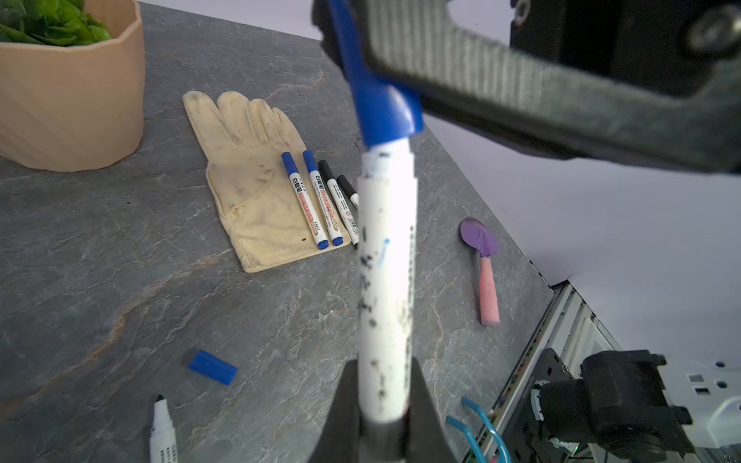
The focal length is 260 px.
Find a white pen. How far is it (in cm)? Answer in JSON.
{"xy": [163, 446], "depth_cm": 17.3}
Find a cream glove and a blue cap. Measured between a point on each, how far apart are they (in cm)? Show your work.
Cream glove: at (245, 134), depth ~ 34.0 cm
Blue cap: at (207, 365), depth ~ 20.5 cm
Gap across the image ~ 21.9 cm
Depth gap = 34.0 - 20.5 = 13.5 cm
Distance = sqrt(gap across the image**2 + depth gap**2) = sqrt(21.9**2 + 13.5**2) = 25.7 cm
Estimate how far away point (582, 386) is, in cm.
30.1
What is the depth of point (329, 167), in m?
0.397
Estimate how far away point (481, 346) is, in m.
0.363
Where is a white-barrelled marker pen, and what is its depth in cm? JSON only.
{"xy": [317, 232], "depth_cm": 30.6}
